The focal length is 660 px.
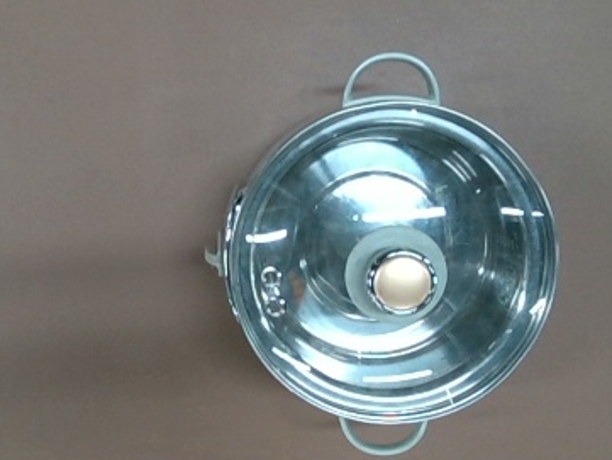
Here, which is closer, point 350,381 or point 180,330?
point 350,381

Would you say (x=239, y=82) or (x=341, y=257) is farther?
(x=239, y=82)

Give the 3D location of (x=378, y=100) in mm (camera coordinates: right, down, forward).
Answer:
(52, -93, 482)

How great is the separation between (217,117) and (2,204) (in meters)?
0.22

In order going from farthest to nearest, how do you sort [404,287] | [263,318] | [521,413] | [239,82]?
[521,413] → [239,82] → [263,318] → [404,287]

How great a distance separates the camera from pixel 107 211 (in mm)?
615

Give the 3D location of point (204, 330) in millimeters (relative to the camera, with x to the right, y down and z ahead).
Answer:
(-99, 97, 629)

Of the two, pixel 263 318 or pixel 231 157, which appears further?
pixel 231 157

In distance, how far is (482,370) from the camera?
1.735 ft

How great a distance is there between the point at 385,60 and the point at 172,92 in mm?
198

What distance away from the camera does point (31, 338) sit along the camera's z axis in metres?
0.63

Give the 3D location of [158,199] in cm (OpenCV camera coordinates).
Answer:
(-14.0, -2.9, 61.4)

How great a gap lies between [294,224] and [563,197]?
256mm

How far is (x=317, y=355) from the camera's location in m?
0.54

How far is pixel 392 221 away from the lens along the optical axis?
22.33 inches

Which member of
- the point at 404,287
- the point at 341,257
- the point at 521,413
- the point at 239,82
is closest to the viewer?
the point at 404,287

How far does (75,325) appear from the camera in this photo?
24.64 inches

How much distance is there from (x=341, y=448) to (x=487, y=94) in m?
0.36

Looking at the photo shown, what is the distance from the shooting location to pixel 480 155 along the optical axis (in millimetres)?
498

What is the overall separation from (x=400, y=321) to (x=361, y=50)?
249 mm

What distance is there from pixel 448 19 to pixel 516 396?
359 mm

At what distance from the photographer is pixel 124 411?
0.64 meters

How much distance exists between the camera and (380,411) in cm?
52.0
